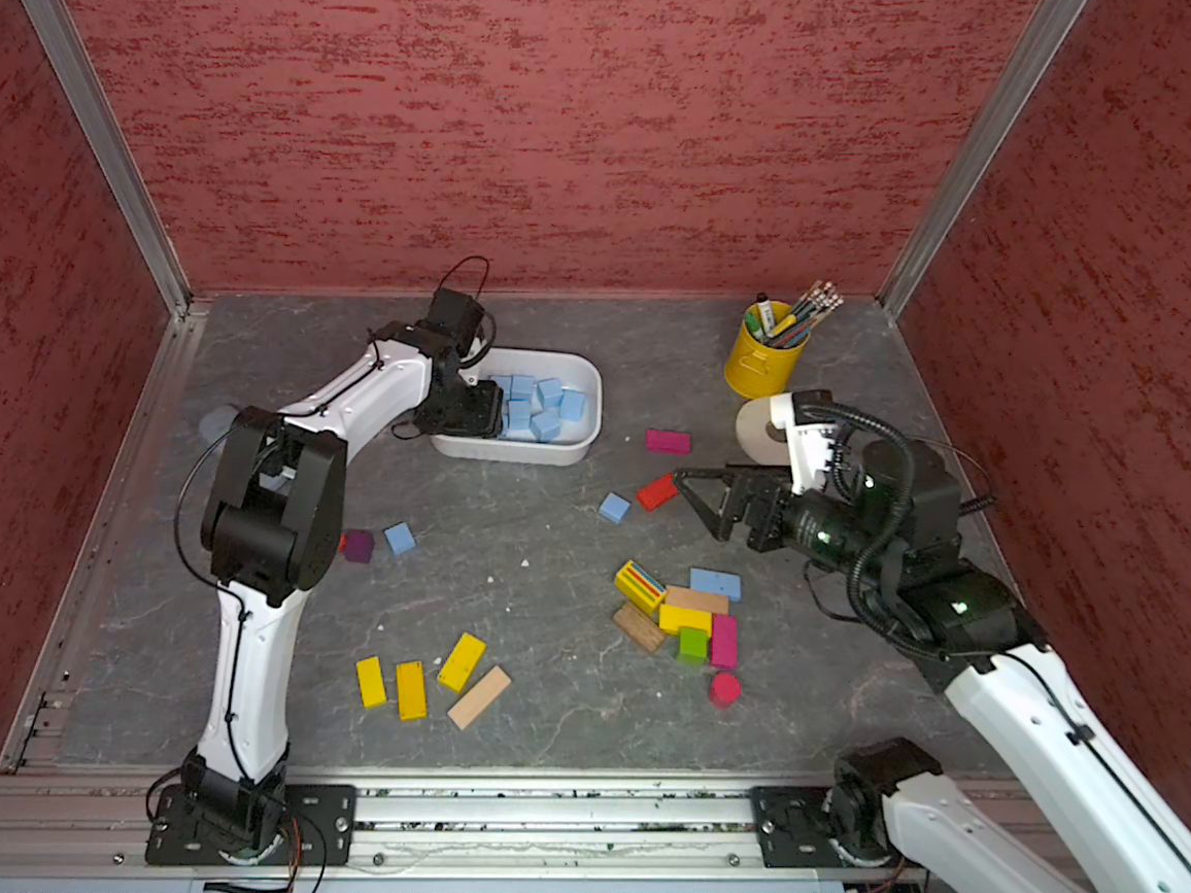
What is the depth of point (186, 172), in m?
1.08
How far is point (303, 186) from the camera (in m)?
1.09
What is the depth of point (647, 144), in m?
1.03
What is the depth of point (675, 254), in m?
1.19
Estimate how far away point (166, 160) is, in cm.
106.8
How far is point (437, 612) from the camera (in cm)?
90.2
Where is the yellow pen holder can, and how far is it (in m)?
(771, 341), 1.050 m
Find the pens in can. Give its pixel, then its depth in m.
(780, 325), 1.026 m
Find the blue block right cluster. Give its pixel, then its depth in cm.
(703, 581), 92.3 cm
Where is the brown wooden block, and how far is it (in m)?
(633, 619), 0.884 m
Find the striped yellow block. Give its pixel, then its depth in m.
(633, 579), 0.902 m
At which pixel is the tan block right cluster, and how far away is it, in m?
(695, 602), 0.903 m
